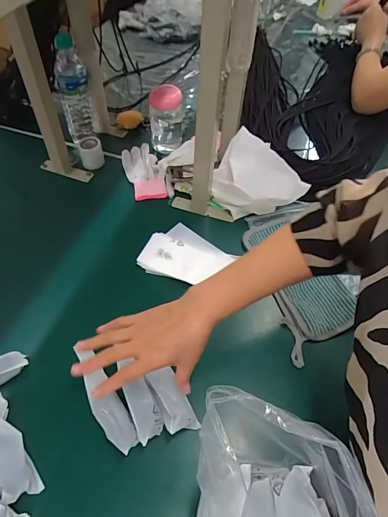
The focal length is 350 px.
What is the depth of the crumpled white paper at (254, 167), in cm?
65.0
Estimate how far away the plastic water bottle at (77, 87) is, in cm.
78.9
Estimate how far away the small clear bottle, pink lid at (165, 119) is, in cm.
78.9
